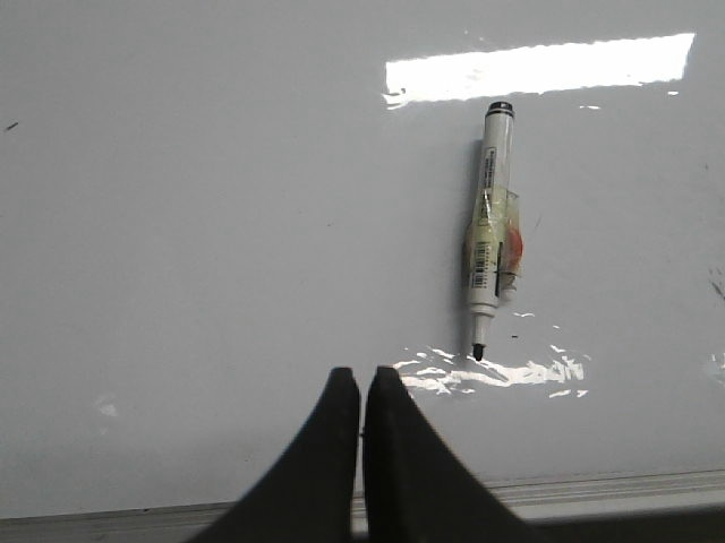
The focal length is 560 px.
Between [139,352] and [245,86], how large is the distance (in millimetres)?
160

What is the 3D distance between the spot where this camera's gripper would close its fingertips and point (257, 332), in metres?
0.177

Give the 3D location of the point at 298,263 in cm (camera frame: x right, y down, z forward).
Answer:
(-3.4, 0.8, 29.7)

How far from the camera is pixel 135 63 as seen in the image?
330mm

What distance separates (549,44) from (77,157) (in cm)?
28.2

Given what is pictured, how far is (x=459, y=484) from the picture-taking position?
0.074 m

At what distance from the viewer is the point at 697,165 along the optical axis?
12.57 inches

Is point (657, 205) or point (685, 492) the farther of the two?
point (657, 205)

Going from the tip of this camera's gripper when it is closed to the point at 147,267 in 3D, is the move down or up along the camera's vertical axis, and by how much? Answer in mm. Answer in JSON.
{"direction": "up", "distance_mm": 23}

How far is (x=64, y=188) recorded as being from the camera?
0.304 metres

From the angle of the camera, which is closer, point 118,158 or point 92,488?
point 92,488

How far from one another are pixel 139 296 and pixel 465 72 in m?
0.223

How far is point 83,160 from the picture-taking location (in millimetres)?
309

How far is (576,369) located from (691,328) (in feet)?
0.216

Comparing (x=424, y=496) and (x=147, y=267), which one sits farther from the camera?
(x=147, y=267)

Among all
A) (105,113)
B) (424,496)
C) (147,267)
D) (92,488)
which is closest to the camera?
(424,496)

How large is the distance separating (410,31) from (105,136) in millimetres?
188

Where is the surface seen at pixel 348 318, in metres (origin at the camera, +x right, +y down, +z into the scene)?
(-0.008, 0.036, 0.289)

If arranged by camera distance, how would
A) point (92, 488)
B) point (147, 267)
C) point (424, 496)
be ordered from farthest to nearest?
point (147, 267)
point (92, 488)
point (424, 496)

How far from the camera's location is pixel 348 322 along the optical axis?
0.945 feet

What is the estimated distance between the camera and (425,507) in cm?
6.8

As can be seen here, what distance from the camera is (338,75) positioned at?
1.091ft

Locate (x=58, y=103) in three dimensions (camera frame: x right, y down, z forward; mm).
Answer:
(-173, -83, 320)

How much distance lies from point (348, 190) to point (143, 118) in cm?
12.4

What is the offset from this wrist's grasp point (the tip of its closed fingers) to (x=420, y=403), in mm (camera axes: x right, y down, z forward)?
(29, 44, 162)

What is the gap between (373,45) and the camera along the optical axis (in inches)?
13.35

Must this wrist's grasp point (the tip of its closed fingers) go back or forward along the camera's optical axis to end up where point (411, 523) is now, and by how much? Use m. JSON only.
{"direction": "back", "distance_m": 0.052}
